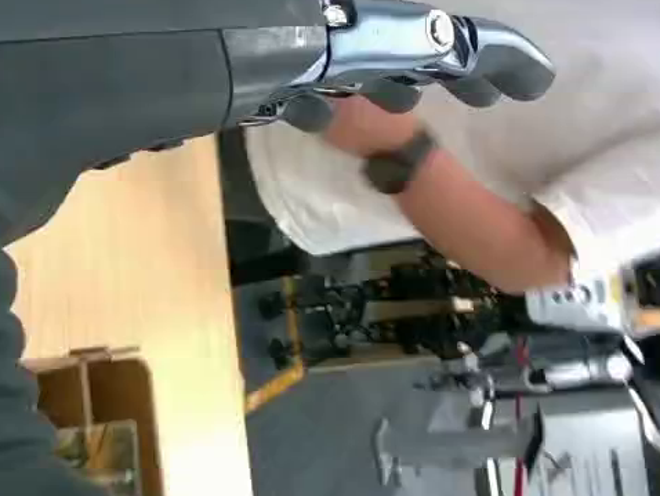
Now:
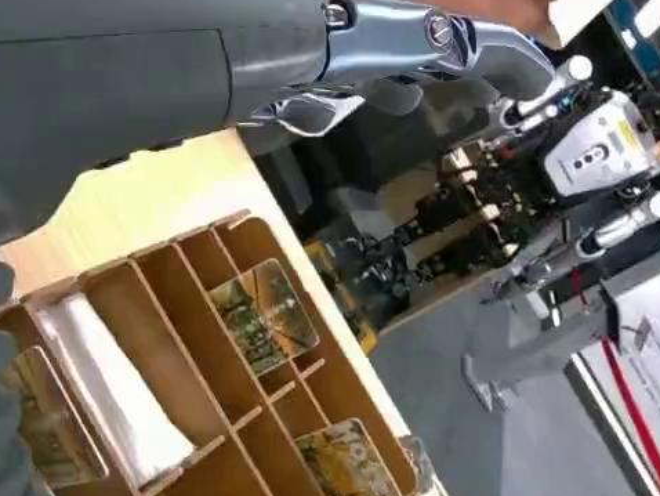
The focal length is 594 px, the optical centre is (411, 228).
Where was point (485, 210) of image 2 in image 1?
[454, 300]
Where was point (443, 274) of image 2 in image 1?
[391, 342]
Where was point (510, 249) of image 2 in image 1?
[461, 347]
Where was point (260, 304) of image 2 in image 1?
[104, 472]
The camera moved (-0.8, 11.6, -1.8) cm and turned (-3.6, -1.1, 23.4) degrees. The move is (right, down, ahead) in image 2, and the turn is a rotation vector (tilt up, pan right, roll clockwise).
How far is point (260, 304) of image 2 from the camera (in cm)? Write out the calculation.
In image 1: (104, 472)
Lens distortion: small
Without the rotation = (104, 472) rotated by (3.6, 1.1, -23.4) degrees = (236, 523)
Shift in y = 523 − 304 = 219 px
Pixels from centre = 523 − 228 = 295 px
Depth = (focal length × move down − pixels from centre × move ahead) ÷ shift = (594 × 11.6 − 295 × (-1.8)) ÷ 219 = (6890.4 − (-531)) ÷ 219 = 7421.4 ÷ 219 = 33.9 cm
